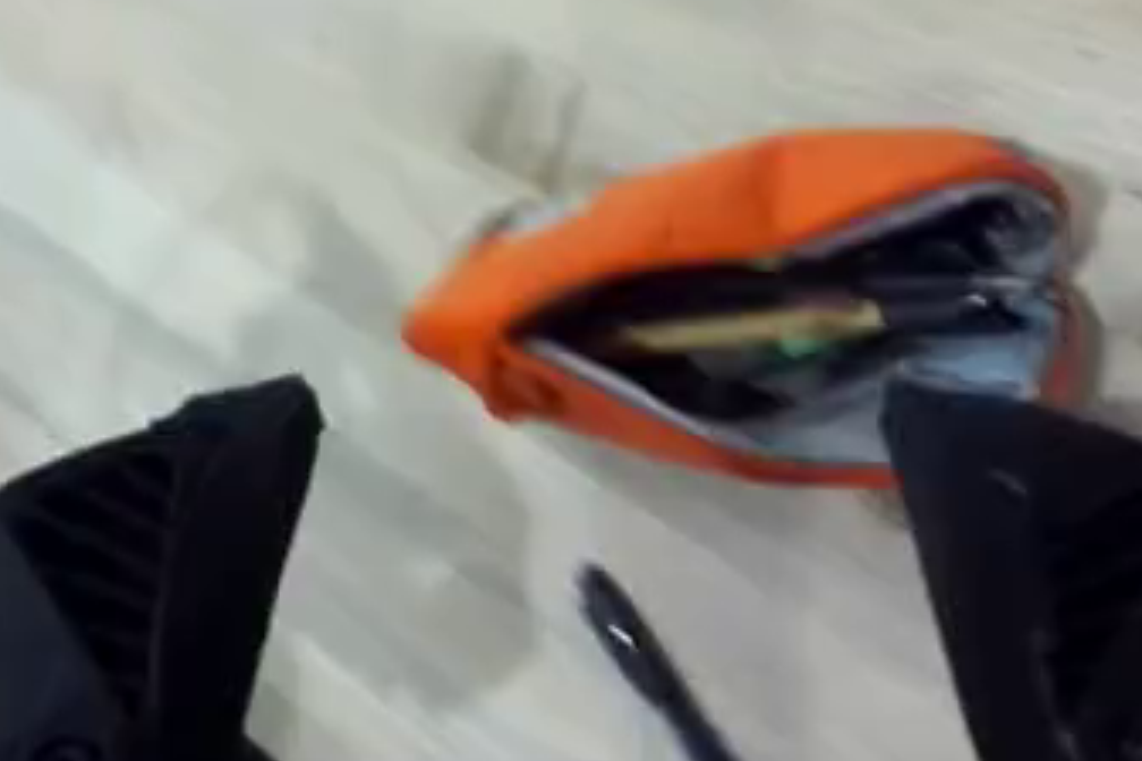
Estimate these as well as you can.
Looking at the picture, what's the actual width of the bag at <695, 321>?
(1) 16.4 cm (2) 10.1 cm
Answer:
(2)
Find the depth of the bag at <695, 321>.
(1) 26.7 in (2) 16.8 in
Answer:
(2)
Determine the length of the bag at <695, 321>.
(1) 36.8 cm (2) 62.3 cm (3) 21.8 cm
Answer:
(3)
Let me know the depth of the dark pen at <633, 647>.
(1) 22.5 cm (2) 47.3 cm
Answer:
(2)
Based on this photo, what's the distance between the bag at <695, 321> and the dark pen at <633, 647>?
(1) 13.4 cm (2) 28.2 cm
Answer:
(1)
